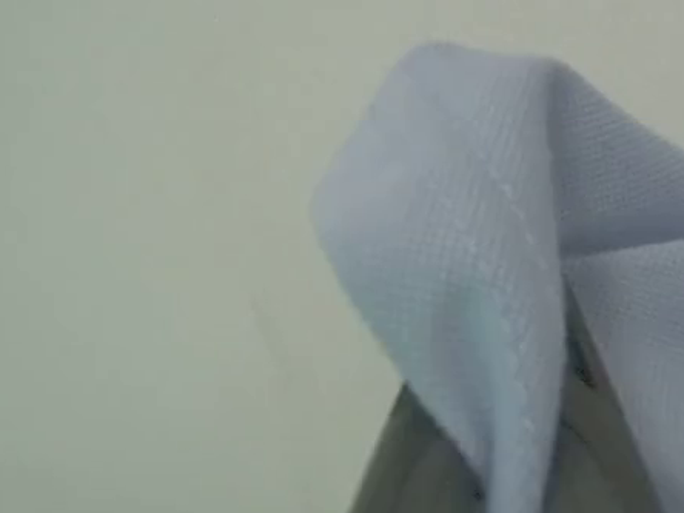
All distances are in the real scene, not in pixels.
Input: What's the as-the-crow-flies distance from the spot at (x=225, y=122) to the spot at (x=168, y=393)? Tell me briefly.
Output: It's about 0.132 m.
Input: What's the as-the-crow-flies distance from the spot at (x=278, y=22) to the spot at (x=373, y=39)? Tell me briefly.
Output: It's about 0.046 m.
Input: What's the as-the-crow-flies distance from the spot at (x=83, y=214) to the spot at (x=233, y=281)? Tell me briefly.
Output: It's about 0.068 m.
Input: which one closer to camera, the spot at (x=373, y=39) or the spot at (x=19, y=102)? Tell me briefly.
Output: The spot at (x=373, y=39) is nearer the lens.
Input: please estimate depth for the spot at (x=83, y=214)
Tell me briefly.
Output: Approximately 0.358 m.
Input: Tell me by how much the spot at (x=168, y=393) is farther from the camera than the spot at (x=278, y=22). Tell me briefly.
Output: Around 0.076 m, I think.
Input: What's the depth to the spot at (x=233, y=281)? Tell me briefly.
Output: Somewhere near 0.352 m.
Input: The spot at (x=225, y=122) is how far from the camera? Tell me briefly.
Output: Depth: 0.322 m.
